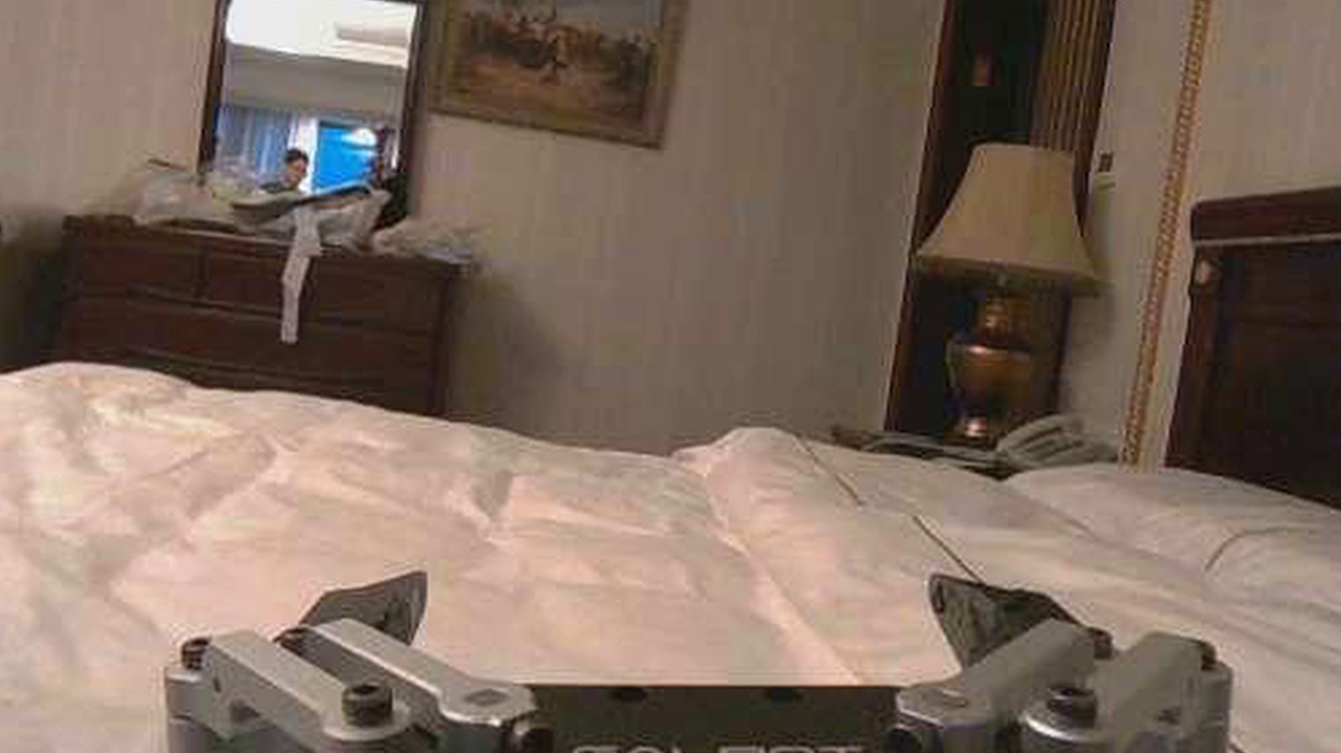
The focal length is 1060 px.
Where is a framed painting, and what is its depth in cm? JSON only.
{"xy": [554, 41], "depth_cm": 371.7}
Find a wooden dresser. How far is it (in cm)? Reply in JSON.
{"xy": [178, 302], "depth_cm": 317.0}
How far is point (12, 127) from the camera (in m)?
3.573
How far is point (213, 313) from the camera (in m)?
3.182
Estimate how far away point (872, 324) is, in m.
3.911
